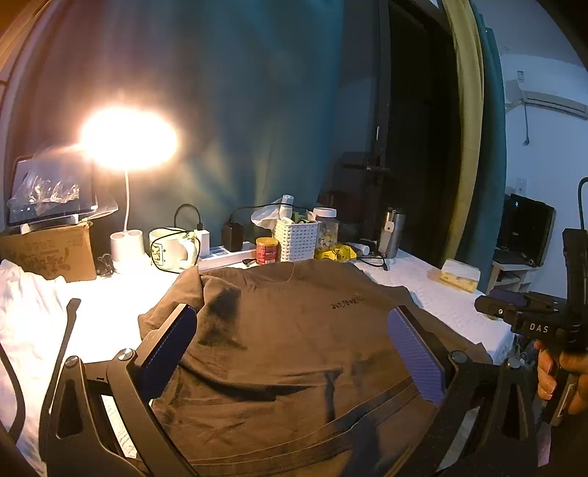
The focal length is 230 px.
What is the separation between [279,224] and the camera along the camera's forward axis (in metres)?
0.57

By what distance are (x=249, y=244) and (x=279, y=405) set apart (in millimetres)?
464

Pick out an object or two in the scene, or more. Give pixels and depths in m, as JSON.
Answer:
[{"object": "lamp", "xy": [129, 139], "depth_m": 0.355}, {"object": "brown T-shirt", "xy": [294, 349], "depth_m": 0.299}]

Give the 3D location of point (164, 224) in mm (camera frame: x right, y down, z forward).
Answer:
(-331, -48, 523)

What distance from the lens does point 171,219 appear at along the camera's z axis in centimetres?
52.5

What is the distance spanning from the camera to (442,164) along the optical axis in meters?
0.94

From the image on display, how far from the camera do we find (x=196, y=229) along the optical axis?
1.802 feet

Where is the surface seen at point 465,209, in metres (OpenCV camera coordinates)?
(0.791, -0.152, 0.798)

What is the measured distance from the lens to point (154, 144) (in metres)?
0.36

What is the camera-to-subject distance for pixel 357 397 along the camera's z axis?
217mm

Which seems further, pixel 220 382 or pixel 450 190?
pixel 450 190

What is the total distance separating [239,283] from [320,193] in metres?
0.34

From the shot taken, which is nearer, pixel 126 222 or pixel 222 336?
pixel 222 336

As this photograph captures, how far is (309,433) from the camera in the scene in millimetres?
171

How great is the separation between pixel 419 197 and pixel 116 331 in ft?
4.25

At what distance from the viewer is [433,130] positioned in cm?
94.9

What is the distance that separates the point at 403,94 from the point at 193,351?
1173mm

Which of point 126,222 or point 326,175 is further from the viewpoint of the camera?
point 326,175
